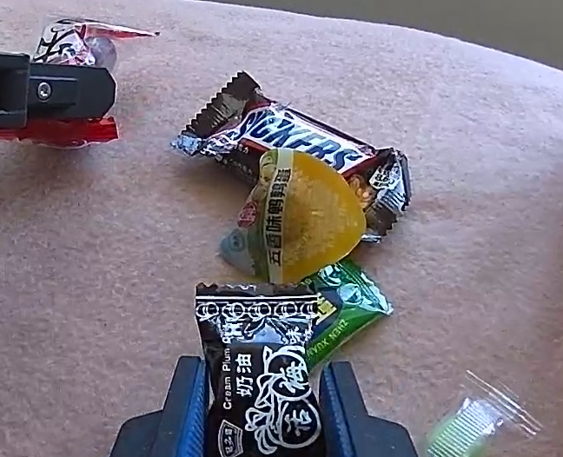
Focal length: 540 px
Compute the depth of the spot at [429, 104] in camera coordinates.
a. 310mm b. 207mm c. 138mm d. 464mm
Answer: b.
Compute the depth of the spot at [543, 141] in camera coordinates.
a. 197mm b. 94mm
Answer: a.
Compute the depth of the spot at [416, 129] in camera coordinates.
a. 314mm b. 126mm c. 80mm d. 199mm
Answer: d.
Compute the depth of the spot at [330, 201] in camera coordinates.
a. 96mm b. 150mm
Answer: b.
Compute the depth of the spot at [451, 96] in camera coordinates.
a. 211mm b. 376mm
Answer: a.
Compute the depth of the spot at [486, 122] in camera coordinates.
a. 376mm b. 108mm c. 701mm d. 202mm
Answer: d.
